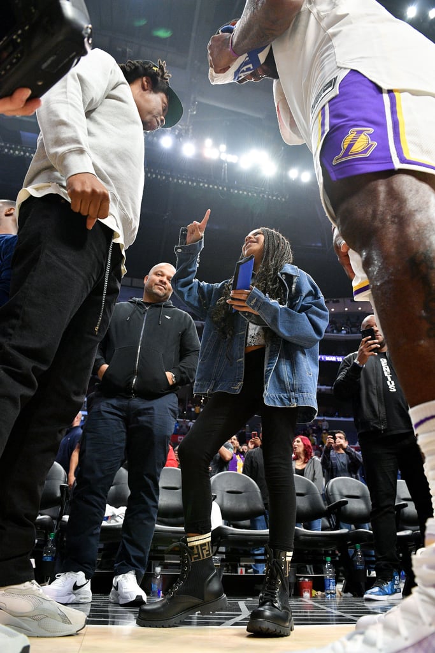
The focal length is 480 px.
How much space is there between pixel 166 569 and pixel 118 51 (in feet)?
33.3

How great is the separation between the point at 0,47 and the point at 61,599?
231cm

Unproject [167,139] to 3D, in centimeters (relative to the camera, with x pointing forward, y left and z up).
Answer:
(1449, 153, 567)

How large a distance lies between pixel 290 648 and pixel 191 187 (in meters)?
15.7

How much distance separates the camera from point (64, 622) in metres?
1.25

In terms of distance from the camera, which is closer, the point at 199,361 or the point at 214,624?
the point at 214,624

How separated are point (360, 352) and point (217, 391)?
1.71 m

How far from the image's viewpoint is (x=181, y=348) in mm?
3277

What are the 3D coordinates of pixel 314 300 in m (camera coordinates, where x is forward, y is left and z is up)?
(2.25, -0.46, 0.12)

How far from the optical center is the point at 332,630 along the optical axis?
159 centimetres

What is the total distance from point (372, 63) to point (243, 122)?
1531 centimetres

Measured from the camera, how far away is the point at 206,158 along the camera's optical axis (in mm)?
15203

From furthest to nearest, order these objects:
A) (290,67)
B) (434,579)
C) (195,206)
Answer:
(195,206) → (290,67) → (434,579)

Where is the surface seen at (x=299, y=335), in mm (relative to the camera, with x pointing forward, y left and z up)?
(2020, -346, -39)

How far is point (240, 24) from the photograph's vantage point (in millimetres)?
1224

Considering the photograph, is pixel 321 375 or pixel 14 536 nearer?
pixel 14 536

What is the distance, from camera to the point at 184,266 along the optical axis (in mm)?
2322

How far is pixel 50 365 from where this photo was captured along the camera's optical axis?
1354 millimetres

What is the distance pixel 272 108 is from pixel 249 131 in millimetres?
3261

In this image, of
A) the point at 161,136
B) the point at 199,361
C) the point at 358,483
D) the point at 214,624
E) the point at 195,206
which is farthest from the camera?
the point at 195,206

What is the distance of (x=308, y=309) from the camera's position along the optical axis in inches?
84.6

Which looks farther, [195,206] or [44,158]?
[195,206]

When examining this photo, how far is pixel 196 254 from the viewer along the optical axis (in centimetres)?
234
